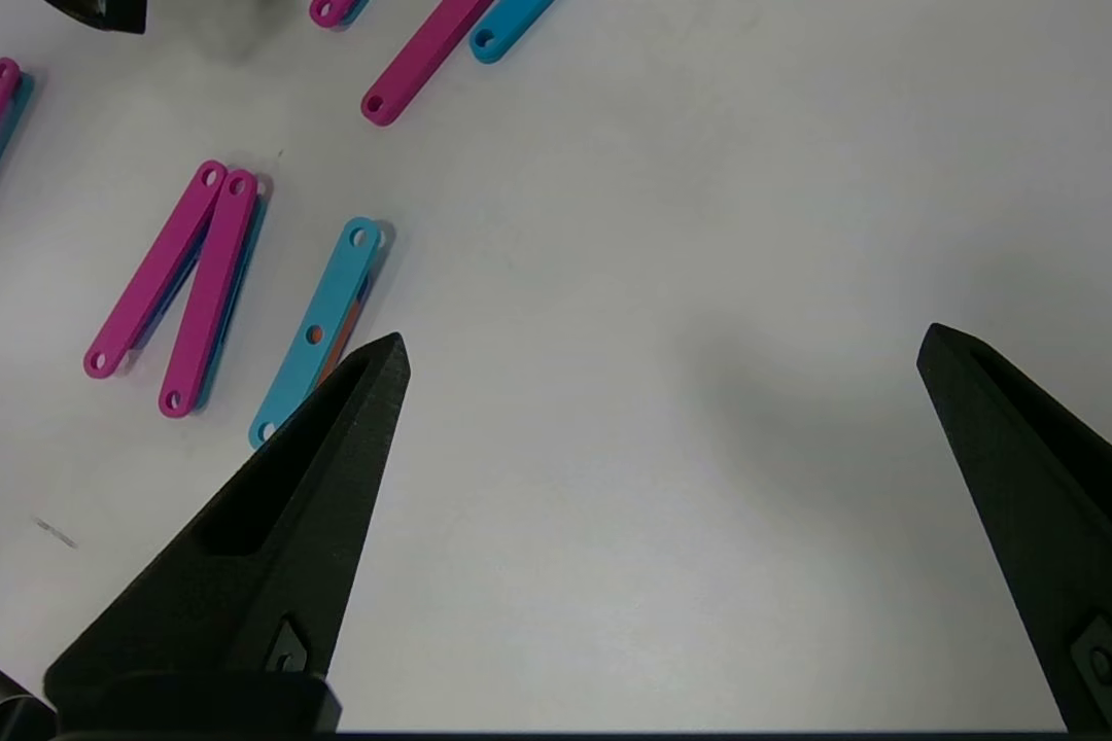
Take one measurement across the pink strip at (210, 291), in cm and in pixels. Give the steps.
Real size ~ 12.9 cm
Edge pixels: (174, 417), (245, 171)
Size in the image = sqrt((245 - 174)**2 + (417 - 171)**2) = 256 px
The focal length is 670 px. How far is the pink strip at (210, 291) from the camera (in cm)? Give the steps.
Depth = focal length * real size / size in the image = 670 * 12.9 / 256 = 33.8 cm
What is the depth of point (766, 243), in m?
0.273
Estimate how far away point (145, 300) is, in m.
0.343
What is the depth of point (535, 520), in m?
0.278
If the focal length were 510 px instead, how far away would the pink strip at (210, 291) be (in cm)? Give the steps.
Depth = focal length * real size / size in the image = 510 * 12.9 / 256 = 25.7 cm
